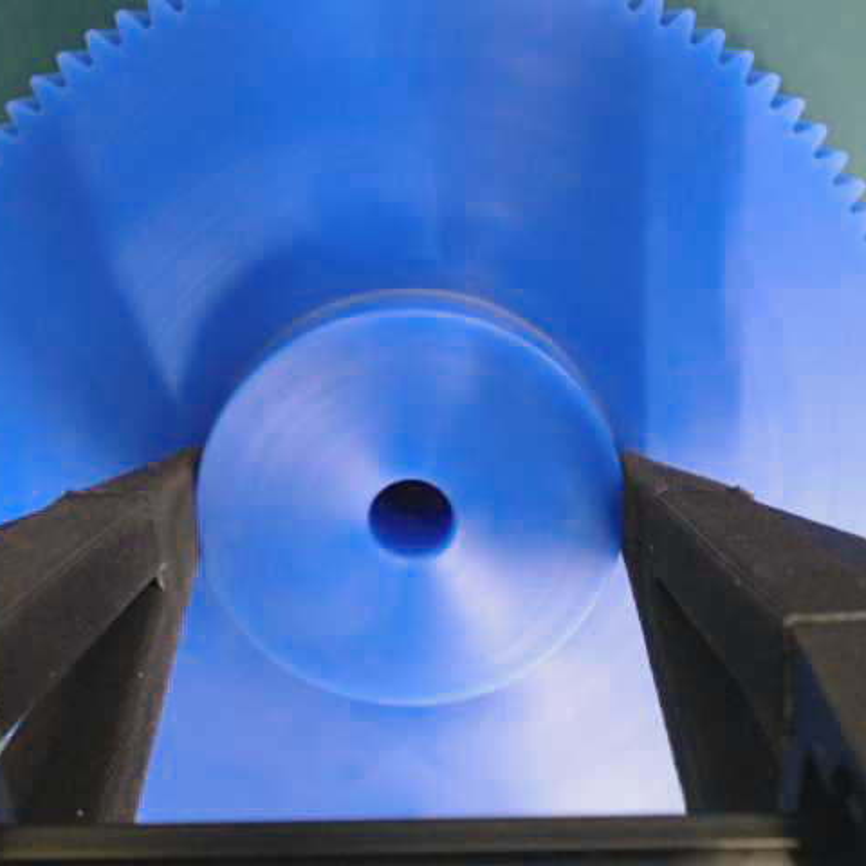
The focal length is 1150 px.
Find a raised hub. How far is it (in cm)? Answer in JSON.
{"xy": [412, 515], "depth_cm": 17.5}
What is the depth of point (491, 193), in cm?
16.6
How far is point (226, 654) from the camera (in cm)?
18.5
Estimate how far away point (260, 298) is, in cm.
17.0
